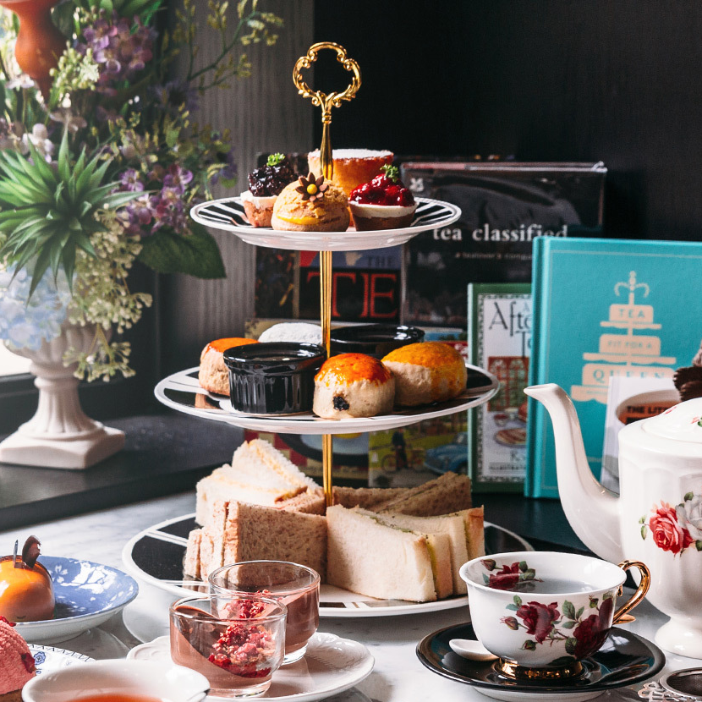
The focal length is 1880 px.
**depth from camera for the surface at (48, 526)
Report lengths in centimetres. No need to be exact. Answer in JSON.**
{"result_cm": 147}

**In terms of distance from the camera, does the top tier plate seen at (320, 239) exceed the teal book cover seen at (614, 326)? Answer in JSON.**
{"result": false}

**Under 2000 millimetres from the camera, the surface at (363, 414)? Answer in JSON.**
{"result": true}

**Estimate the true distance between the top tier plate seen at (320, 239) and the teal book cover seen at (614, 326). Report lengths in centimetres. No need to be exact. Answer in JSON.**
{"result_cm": 31}

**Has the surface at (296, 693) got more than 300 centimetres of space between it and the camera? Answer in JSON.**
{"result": false}

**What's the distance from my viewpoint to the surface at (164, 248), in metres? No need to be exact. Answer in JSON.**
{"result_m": 1.58}

